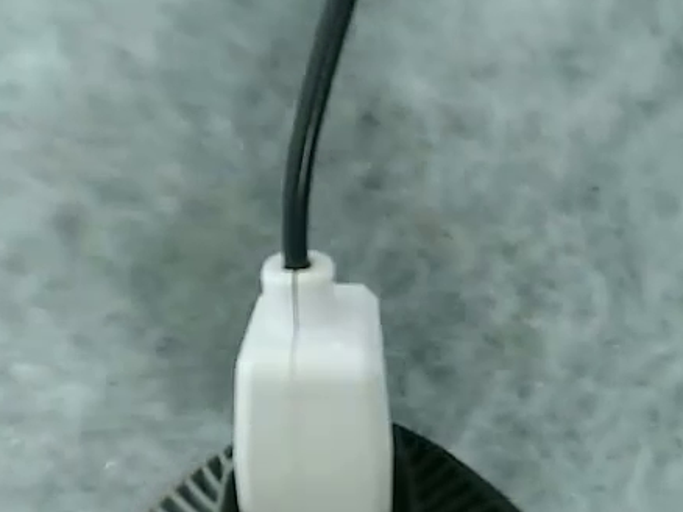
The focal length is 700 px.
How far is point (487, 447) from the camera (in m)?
0.140
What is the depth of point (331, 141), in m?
0.138
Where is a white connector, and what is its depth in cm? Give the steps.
Pixel: (312, 414)
Edges: (234, 448), (392, 448)
Size in the image = 392 - 234 = 158 px
Physical size ≈ 2.4 cm
Distance from the camera = focal length * physical size / size in the image = 700 * 2.4 / 158 = 10.6 cm
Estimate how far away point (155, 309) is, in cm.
14.5
